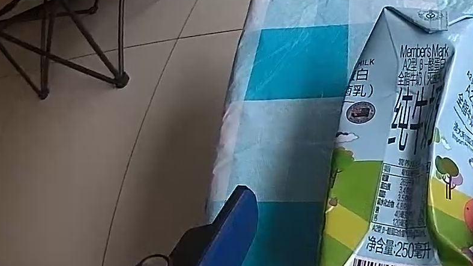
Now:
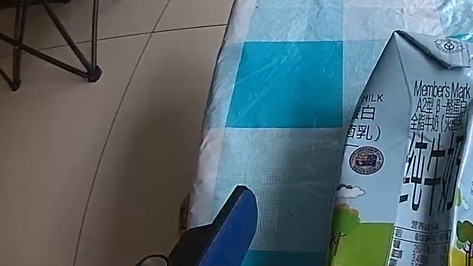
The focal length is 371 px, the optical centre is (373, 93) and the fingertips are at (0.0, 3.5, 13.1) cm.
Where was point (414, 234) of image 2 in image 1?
[400, 169]
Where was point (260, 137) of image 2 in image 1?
[274, 107]
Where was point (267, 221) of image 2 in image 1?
[277, 176]
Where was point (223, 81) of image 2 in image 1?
[243, 63]
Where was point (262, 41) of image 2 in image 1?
[276, 28]
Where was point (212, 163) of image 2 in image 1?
[232, 130]
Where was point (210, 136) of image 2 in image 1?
[231, 109]
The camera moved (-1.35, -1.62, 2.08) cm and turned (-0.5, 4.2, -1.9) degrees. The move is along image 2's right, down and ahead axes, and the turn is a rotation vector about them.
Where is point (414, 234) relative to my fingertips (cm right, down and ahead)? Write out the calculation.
Same point in image 1: (400, 169)
Lens distortion: too large to triangulate
Estimated depth ≈ 9.8 cm
Right of the camera ≈ 1.1 cm
Down from the camera ≈ 3.9 cm
Offset = (right, down, depth) - fingertips = (1.1, 3.9, 9.8) - (0.0, 3.5, 13.1) = (1.1, 0.4, -3.3) cm
Between the fingers? maybe
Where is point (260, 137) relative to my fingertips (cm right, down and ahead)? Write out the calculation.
Same point in image 1: (274, 107)
Lens distortion: small
With the camera's turn undone = (274, 107) rotated by (0.5, -4.2, 1.9) degrees = (244, 100)
Parallax in y = 100 - 137 = -37 px
Pixels from centre = 100 - 93 = 7 px
Depth = (focal length * move down - pixels from centre * move ahead) / parallax = (371 * (-1.62) - 7 * 2.08) / (-37) = (-601.02 - 14.56) / (-37) = -615.58 / (-37) = 16.6 cm
Right of the camera = (x - centre x) * depth / focal length = (260 - 373) * 16.6 / 371 = -5.1 cm
Down from the camera = (y - centre y) * depth / focal length = (137 - 93) * 16.6 / 371 = 2.0 cm
Offset = (right, down, depth) - fingertips = (-5.1, 2.0, 16.6) - (0.0, 3.5, 13.1) = (-5.1, -1.5, 3.5) cm
Between the fingers? no
